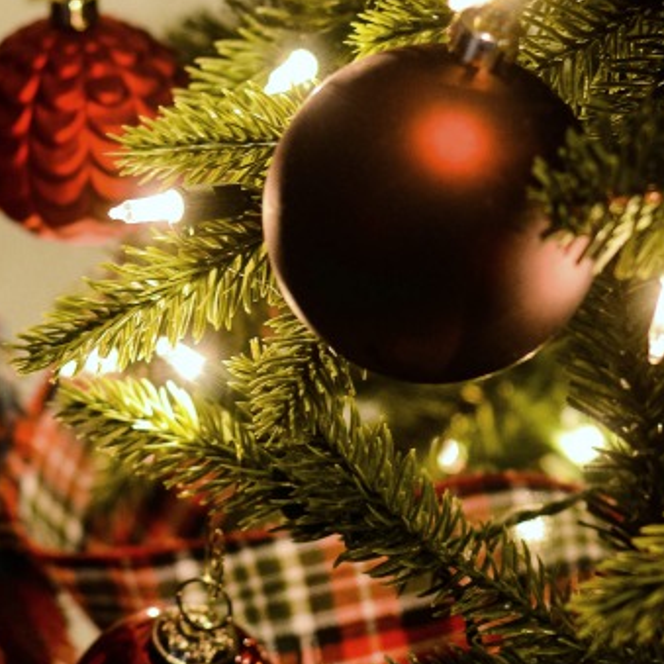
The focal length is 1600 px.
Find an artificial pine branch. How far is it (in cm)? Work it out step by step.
Location: (157, 296)
Edge pixels: (20, 357), (263, 251)
Size in the image = √((263 - 20)² + (357 - 251)²) = 265 px
True size ≈ 6.2 cm
Distance = focal length × true size / size in the image = 1600 × 6.2 / 265 = 37.4 cm
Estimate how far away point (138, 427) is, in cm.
37.9
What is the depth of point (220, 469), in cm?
37.1
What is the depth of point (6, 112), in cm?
48.5
